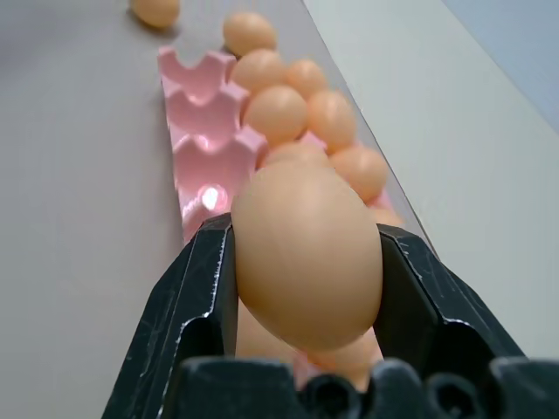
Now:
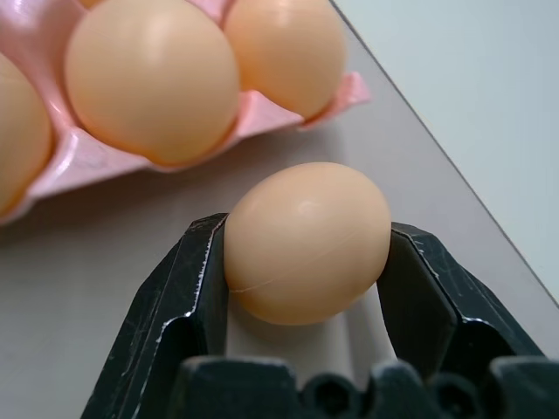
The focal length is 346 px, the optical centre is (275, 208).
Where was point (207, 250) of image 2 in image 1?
on the gripper
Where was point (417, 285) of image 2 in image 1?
on the gripper
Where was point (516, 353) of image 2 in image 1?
on the gripper
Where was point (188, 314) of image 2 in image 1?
on the gripper
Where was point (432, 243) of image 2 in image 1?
on the gripper
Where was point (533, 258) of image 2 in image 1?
out of view
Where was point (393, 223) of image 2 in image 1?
on the gripper
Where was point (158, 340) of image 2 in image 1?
on the gripper
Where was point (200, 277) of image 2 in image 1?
on the gripper
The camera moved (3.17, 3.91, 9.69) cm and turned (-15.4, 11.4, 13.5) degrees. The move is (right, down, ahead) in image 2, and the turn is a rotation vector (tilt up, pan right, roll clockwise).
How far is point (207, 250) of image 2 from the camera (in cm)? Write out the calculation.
In image 1: it moves with the camera, so can't triangulate
Depth ≈ 7.7 cm
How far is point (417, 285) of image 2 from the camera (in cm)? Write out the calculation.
In image 1: it moves with the camera, so can't triangulate
Depth ≈ 7.2 cm
